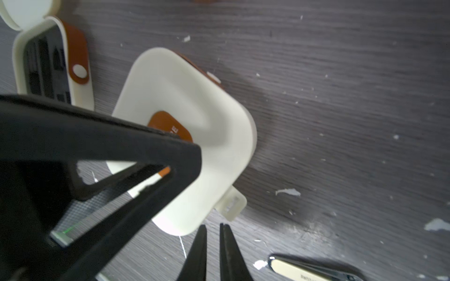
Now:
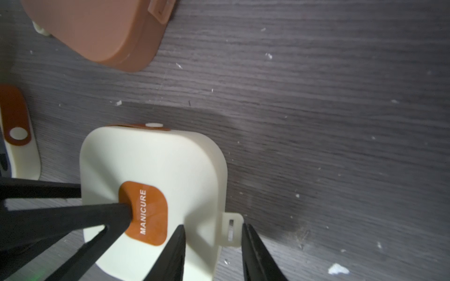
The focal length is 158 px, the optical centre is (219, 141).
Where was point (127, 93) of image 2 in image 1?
[197, 27]
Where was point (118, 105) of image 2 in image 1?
[185, 41]
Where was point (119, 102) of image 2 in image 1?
[188, 38]
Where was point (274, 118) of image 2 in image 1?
[378, 46]
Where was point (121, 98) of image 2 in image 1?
[189, 33]
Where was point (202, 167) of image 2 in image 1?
moved
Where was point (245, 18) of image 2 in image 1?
out of view
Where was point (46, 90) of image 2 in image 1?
[109, 30]
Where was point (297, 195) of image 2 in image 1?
[395, 138]
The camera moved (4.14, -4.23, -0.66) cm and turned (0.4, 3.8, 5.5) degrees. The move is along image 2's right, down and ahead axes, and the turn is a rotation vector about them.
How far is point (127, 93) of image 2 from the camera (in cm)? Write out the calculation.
In image 1: (197, 27)
Lens distortion: small, but non-square pixels can throw off triangulation
Depth ≈ 12.6 cm
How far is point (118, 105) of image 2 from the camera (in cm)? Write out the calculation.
In image 1: (185, 41)
Lens distortion: small, but non-square pixels can throw off triangulation
Depth ≈ 13.0 cm
